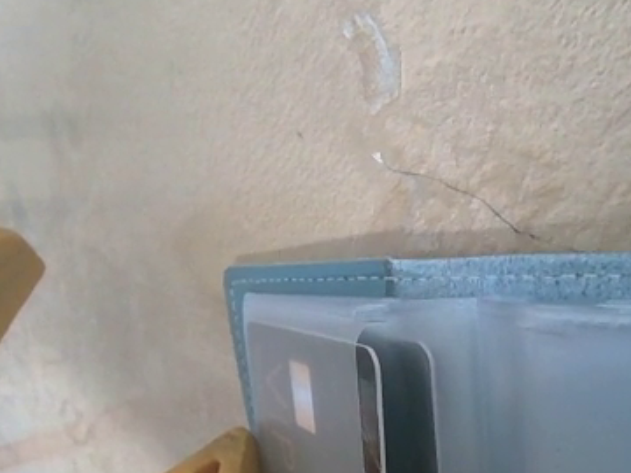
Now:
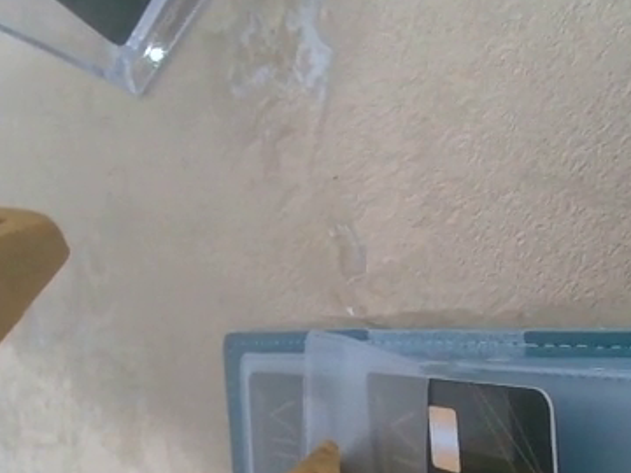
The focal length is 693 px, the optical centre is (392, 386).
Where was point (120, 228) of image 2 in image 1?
[91, 83]
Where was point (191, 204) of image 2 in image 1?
[164, 29]
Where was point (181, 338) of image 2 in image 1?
[168, 223]
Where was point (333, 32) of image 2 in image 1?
out of view
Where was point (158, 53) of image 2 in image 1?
out of view
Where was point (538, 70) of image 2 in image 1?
out of view
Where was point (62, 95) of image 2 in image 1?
out of view
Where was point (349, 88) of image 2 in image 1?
out of view
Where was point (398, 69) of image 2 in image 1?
out of view
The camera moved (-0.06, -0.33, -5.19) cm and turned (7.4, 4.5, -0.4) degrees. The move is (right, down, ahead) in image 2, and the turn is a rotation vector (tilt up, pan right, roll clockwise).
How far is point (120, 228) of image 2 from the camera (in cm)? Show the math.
In image 1: (91, 83)
Lens distortion: small
Without the rotation = (91, 83) rotated by (-7.4, -4.5, 0.4) degrees = (42, 173)
Parallax in x = 42 - 120 = -78 px
Pixels from centre = 42 - 392 = -350 px
Depth = (focal length * move right - pixels from centre * move ahead) / parallax = (693 * (-0.06) - (-350) * (-5.19)) / (-78) = (-41.58 - 1816.5) / (-78) = -1858.08 / (-78) = 23.8 cm
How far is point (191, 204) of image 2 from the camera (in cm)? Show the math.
In image 1: (164, 29)
Lens distortion: small
Without the rotation = (164, 29) rotated by (-7.4, -4.5, 0.4) degrees = (119, 126)
Parallax in y = 126 - 204 = -78 px
Pixels from centre = 126 - 386 = -260 px
Depth = (focal length * move down - pixels from centre * move ahead) / parallax = (693 * (-0.33) - (-260) * (-5.19)) / (-78) = (-228.69 - 1349.4) / (-78) = -1578.09 / (-78) = 20.2 cm
